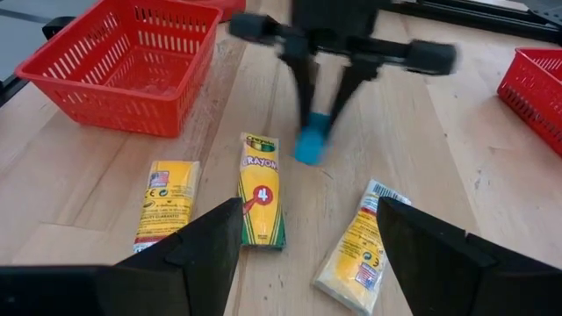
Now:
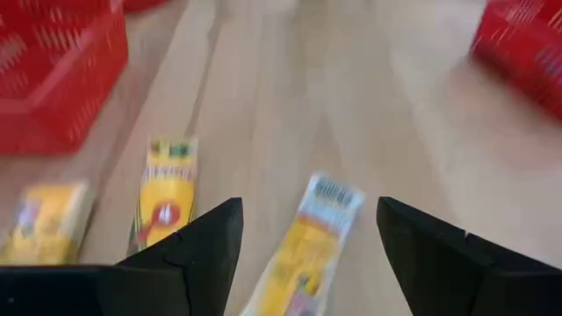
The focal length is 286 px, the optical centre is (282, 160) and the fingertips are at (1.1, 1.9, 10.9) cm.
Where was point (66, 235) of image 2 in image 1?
[189, 200]
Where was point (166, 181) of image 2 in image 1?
[260, 168]
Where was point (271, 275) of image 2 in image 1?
[341, 250]
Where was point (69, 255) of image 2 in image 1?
[191, 216]
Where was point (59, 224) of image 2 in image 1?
[184, 191]
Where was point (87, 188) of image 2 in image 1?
[199, 166]
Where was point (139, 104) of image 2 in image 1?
[222, 104]
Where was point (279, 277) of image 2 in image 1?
[348, 253]
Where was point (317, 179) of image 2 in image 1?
[375, 183]
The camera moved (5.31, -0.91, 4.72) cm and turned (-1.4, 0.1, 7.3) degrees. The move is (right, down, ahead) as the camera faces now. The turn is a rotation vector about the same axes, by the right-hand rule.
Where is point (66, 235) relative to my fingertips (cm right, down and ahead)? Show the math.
Same point in image 1: (189, 200)
Lens distortion: small
With the camera's turn undone = (189, 200) rotated by (1.4, -0.1, -7.3) degrees = (194, 204)
Disparity in x = 194 - 66 = 128 px
Pixels from centre = 194 - 282 = -88 px
Depth = (focal length × move right - pixels from centre × move ahead) / disparity = (286 × 5.31 - (-88) × 4.72) / 128 = (1518.66 - (-415.36)) / 128 = 1934.02 / 128 = 15.1 cm
Right of the camera ≈ -11.6 cm
Down from the camera ≈ 4.1 cm
Offset = (right, down, depth) - fingertips = (-11.6, 4.1, 15.1) - (1.1, 1.9, 10.9) = (-12.7, 2.2, 4.2) cm
Would the fingertips close on that exact spot? no
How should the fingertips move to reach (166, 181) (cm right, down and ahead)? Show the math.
Same point in image 1: (260, 168)
Lens distortion: small
With the camera's turn undone = (260, 168) rotated by (1.4, -0.1, -7.3) degrees = (260, 164)
Disparity in x = 260 - 166 = 94 px
Pixels from centre = 260 - 282 = -22 px
Depth = (focal length × move right - pixels from centre × move ahead) / disparity = (286 × 5.31 - (-22) × 4.72) / 94 = (1518.66 - (-103.84)) / 94 = 1622.5 / 94 = 17.3 cm
Right of the camera = (x - centre x) × depth / focal length = (166 - 282) × 17.3 / 286 = -7.0 cm
Down from the camera = (y - centre y) × depth / focal length = (181 - 160) × 17.3 / 286 = 1.3 cm
Offset = (right, down, depth) - fingertips = (-7.0, 1.3, 17.3) - (1.1, 1.9, 10.9) = (-8.1, -0.6, 6.4) cm
Would the fingertips close on that exact spot? no
